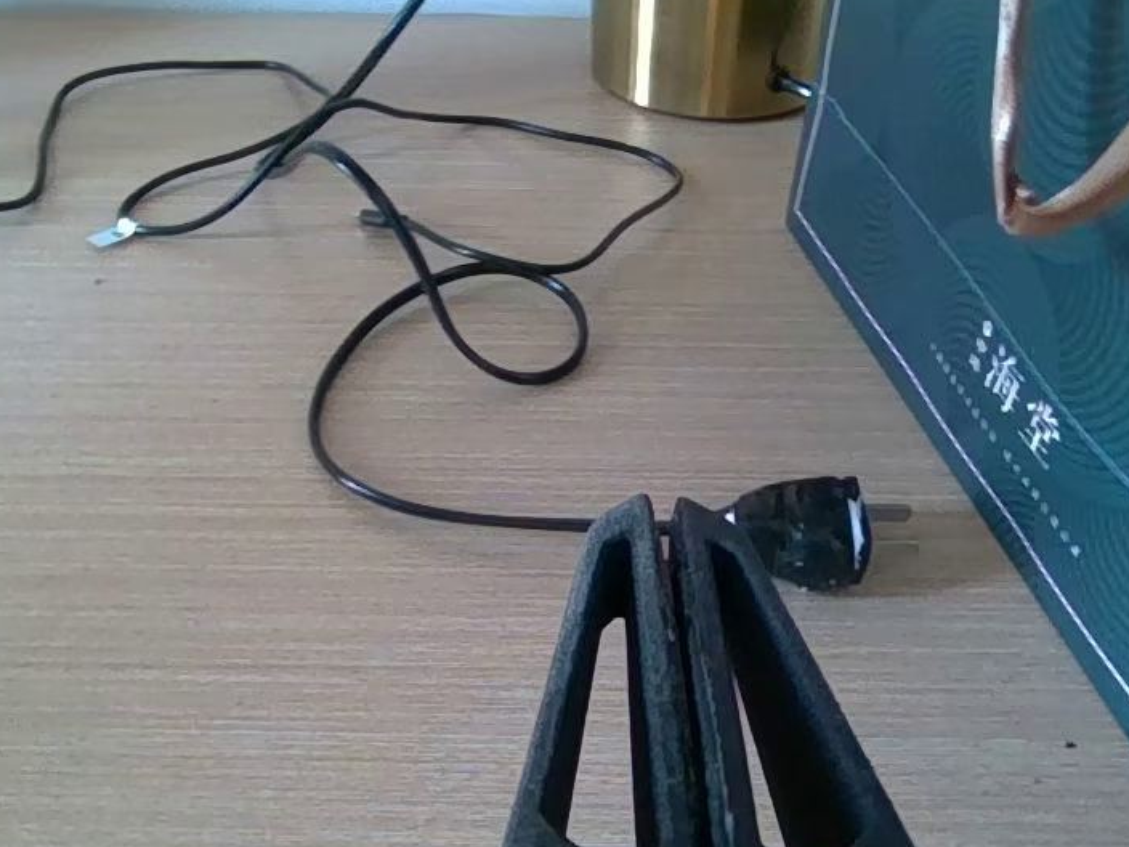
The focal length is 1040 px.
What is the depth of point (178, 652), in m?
0.282
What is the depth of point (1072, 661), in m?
0.279
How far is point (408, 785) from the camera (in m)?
0.256
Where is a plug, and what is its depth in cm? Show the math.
Position in the image: (804, 518)
Endpoints: (770, 484), (869, 564)
Size in the image = √((869 - 770)² + (564 - 484)²) = 127 px
True size ≈ 3.5 cm
Depth = focal length × true size / size in the image = 1040 × 3.5 / 127 = 28.7 cm
